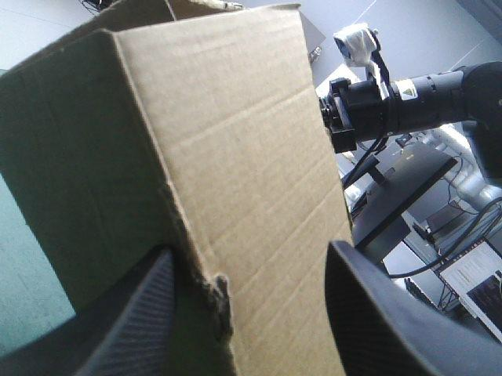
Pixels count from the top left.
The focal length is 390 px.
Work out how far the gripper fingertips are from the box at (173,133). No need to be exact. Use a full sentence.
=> The gap between the jaw tips and the box at (173,133) is about 0.05 m.
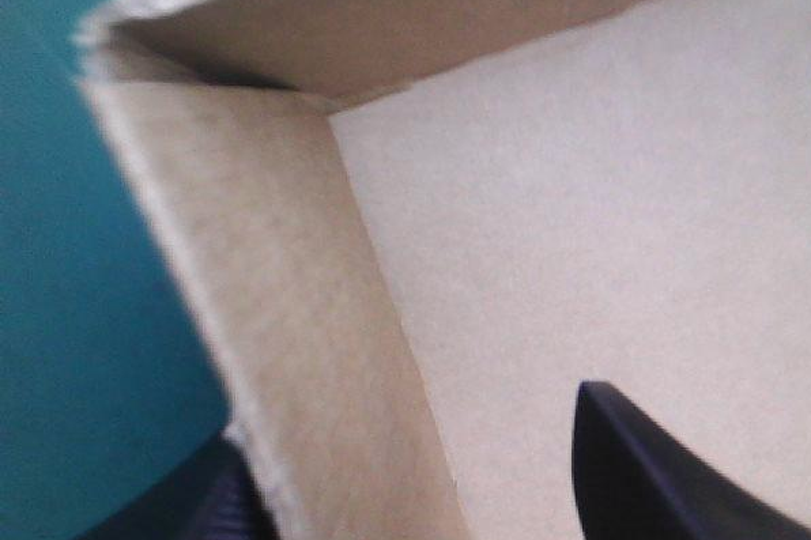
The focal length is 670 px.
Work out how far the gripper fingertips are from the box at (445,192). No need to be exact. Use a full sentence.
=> The gap between the jaw tips and the box at (445,192) is about 0.08 m.
